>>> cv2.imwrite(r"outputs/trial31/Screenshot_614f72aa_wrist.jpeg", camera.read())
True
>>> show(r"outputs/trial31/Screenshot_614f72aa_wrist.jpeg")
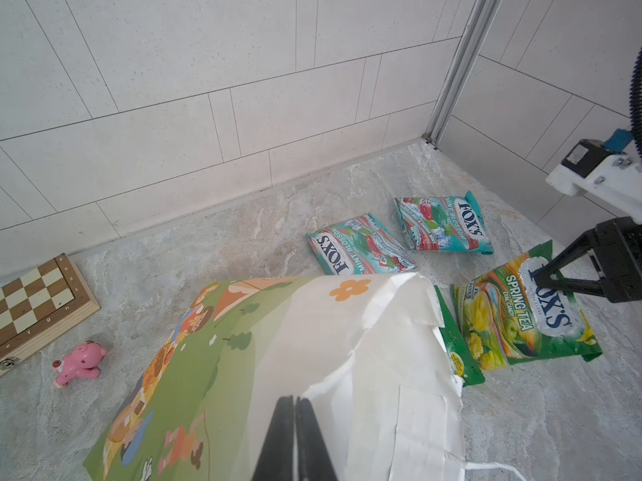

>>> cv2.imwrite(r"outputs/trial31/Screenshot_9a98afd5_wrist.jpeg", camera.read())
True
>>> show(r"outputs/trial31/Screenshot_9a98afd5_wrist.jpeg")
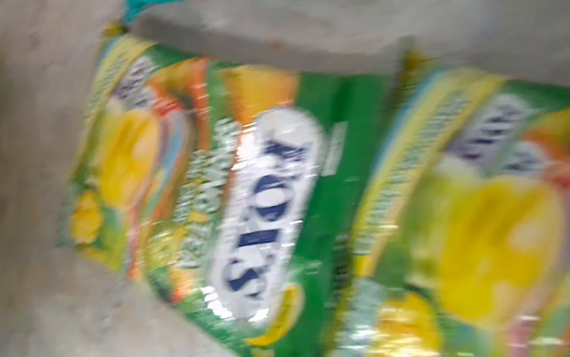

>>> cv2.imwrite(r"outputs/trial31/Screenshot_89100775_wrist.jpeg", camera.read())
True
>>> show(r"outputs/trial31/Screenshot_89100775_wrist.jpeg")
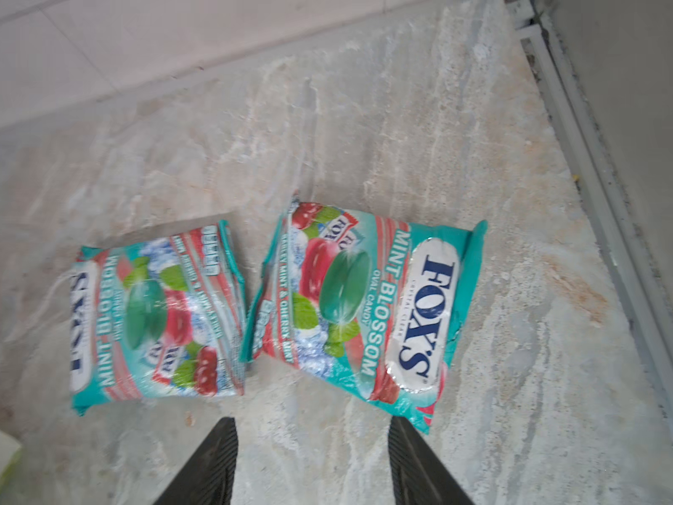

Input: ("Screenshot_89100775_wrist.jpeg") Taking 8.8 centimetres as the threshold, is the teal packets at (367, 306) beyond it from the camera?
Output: yes
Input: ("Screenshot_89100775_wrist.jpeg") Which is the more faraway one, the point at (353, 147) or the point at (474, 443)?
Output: the point at (353, 147)
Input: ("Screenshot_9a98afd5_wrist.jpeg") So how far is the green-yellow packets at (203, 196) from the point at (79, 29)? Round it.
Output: 15 centimetres
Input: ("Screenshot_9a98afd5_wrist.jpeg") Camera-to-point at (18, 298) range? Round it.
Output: 28 centimetres
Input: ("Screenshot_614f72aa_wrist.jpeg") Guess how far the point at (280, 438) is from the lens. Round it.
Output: 7 centimetres
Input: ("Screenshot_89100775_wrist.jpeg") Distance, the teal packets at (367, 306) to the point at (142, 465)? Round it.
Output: 22 centimetres
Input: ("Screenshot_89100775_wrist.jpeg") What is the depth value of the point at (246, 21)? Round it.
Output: 29 centimetres
